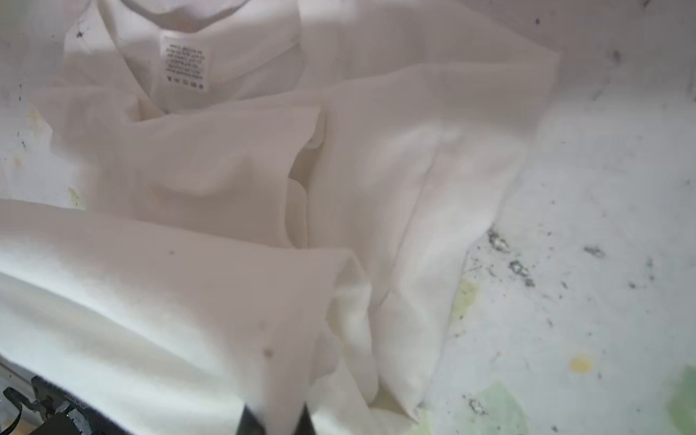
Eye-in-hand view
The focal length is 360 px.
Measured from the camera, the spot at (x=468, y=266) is 18.6 centimetres away.
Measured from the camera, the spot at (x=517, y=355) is 19.2 centimetres away.
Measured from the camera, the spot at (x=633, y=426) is 18.5 centimetres away.
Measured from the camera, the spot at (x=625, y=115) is 15.1 centimetres away.
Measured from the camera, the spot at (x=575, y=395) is 18.9 centimetres away.
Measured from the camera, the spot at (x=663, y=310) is 16.7 centimetres away.
